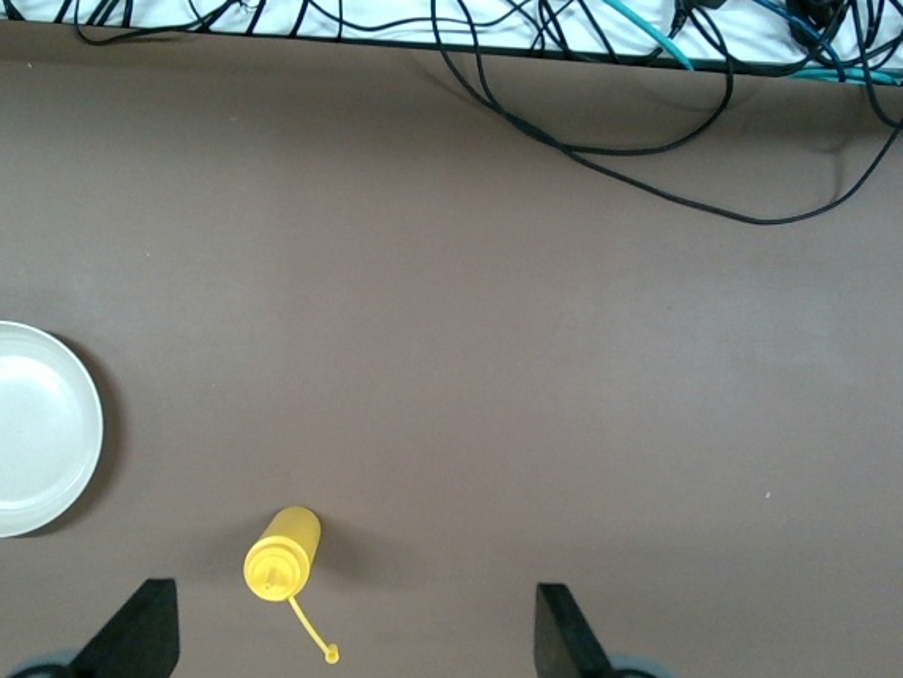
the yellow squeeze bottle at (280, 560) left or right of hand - left
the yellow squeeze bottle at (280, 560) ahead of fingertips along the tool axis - 26.6 centimeters
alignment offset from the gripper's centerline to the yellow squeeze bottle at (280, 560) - left 7.5 centimeters, then down 10.6 centimeters
